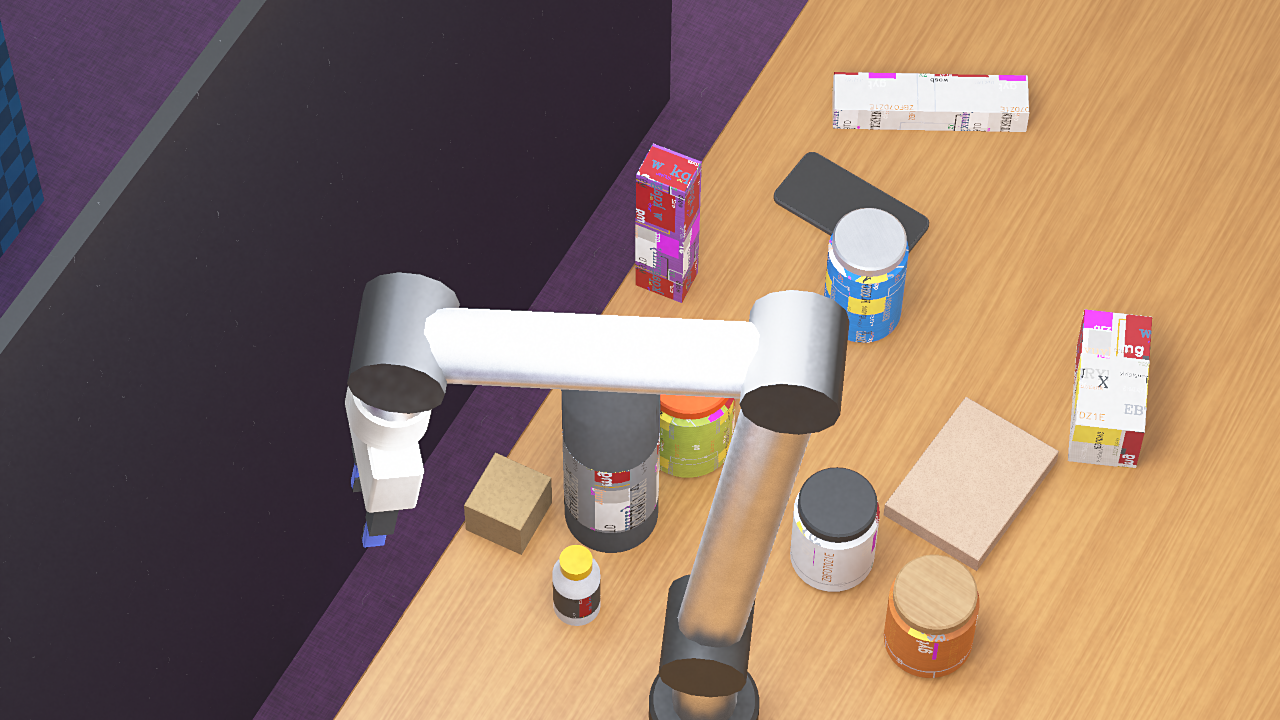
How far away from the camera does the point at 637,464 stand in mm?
3349

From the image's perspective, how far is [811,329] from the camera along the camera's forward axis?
2.81 meters

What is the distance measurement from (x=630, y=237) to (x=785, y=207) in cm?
98.4

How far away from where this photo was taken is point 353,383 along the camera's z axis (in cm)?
288.9

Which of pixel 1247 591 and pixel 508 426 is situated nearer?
pixel 1247 591

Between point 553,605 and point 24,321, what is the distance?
566 mm

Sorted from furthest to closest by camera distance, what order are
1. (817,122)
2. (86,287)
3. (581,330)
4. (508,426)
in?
1. (508,426)
2. (817,122)
3. (86,287)
4. (581,330)

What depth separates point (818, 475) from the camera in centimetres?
339.9

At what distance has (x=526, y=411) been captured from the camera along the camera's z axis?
451.6 cm

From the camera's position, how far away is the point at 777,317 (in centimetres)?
282.1

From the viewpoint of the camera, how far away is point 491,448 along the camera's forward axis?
449.0 cm

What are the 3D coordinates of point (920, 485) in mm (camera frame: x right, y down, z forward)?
(262, 117, 3494)

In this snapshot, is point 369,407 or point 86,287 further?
point 86,287

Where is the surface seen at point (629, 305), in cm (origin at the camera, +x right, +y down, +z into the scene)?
(-1.0, -5.3, 361.9)

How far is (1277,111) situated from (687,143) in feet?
3.72

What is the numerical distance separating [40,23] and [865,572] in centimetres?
178.3

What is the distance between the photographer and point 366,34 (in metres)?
3.67
